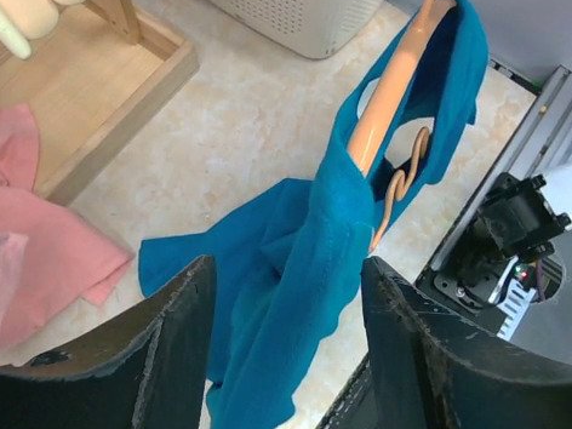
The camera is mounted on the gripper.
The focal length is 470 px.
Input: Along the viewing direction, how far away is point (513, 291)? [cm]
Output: 61 cm
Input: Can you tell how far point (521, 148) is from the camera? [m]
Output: 0.68 m
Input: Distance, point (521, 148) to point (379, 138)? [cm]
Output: 59 cm
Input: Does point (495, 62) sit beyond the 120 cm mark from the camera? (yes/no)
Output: No
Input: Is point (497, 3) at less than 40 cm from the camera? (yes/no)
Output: No
